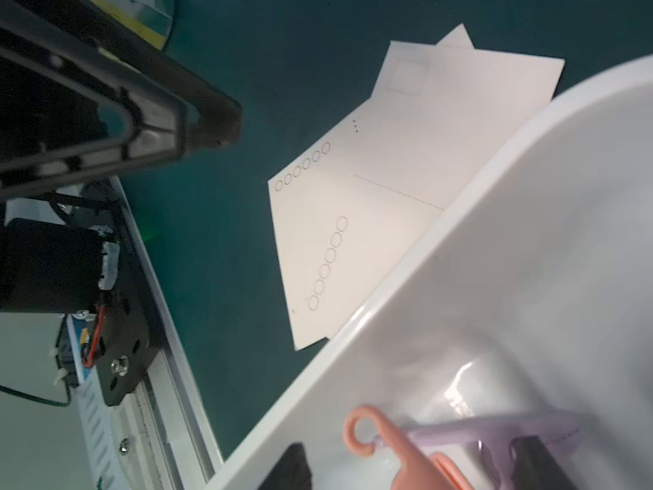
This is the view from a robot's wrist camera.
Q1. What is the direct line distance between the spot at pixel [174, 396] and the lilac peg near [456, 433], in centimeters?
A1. ~21.3cm

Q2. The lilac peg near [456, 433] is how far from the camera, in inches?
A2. ~5.4in

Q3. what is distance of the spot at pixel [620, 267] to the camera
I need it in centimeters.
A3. ~12.4cm

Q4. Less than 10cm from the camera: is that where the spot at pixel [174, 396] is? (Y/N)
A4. N

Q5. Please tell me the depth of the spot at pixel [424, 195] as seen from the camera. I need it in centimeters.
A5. ~18.6cm

